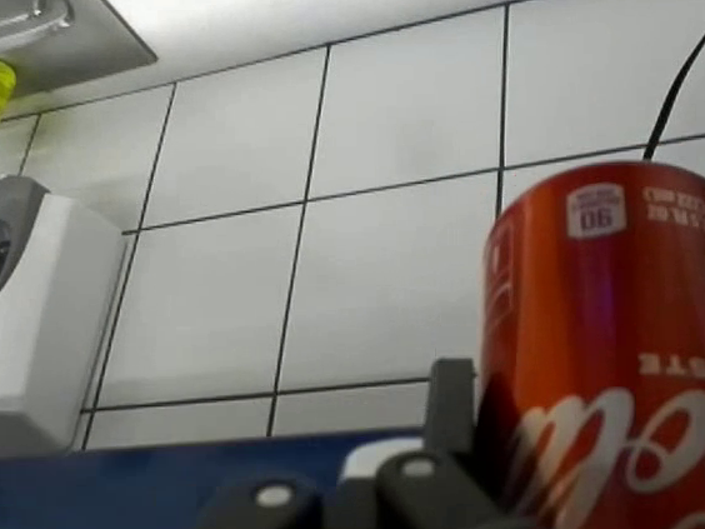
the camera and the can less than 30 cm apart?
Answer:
yes
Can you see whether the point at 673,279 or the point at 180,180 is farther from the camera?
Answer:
the point at 180,180
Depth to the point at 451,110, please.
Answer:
89.1 cm
